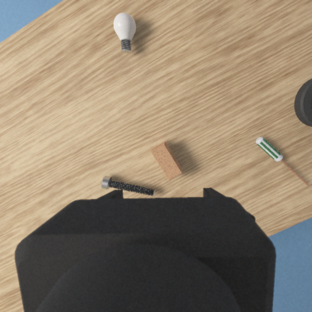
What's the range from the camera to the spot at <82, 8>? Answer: Its depth is about 33.7 cm.
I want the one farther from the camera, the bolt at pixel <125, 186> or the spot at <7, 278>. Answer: Probably the spot at <7, 278>.
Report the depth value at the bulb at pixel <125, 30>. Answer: Estimated at 31.0 cm.
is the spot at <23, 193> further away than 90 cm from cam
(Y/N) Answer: N.
